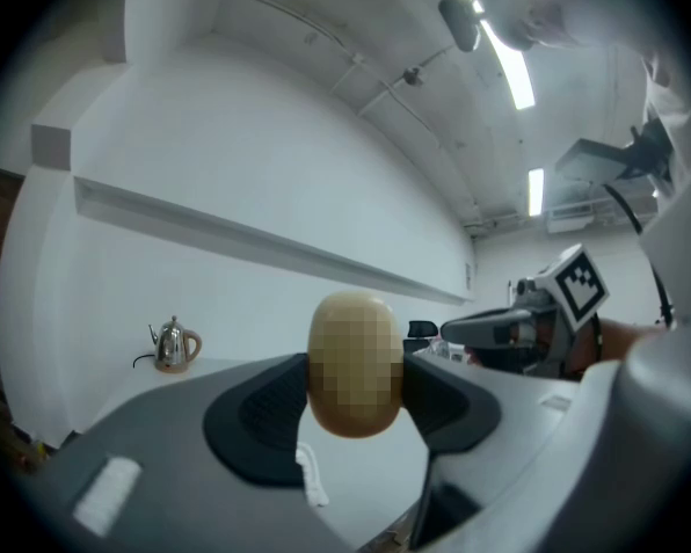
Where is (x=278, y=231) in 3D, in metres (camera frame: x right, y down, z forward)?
(-0.347, -0.235, 0.866)

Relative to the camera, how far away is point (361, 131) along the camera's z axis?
54.05 inches

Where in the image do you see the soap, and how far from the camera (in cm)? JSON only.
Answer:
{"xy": [354, 362], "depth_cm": 8.4}

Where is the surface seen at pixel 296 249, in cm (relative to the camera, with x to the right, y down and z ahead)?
(-31.2, -16.8, 108.0)

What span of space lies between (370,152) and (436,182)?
1.41m

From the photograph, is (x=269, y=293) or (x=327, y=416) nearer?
(x=327, y=416)

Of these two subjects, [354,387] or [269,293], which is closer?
[354,387]

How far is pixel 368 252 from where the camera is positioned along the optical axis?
1.28 meters

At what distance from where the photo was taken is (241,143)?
734 millimetres

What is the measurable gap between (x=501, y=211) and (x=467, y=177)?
1.39 metres

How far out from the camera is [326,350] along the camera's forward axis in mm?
89

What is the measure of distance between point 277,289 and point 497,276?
431.1cm

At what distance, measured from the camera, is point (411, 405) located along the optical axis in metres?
0.08

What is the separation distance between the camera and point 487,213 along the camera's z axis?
115.01 inches

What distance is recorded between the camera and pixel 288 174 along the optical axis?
912mm

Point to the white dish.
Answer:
(311, 475)

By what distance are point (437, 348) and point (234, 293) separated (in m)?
1.58

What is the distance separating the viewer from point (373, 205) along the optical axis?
1.37 m

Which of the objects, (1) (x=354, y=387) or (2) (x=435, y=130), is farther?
(2) (x=435, y=130)
